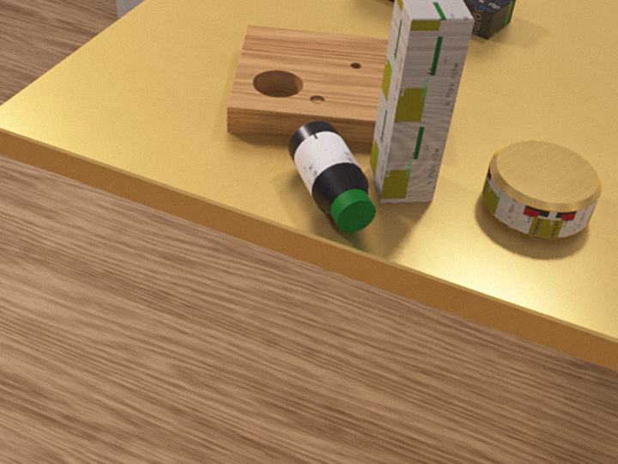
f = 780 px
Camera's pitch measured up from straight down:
48 deg
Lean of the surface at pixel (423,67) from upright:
0 deg
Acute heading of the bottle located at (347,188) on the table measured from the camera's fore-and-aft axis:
23 deg
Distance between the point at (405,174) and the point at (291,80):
6.6 inches
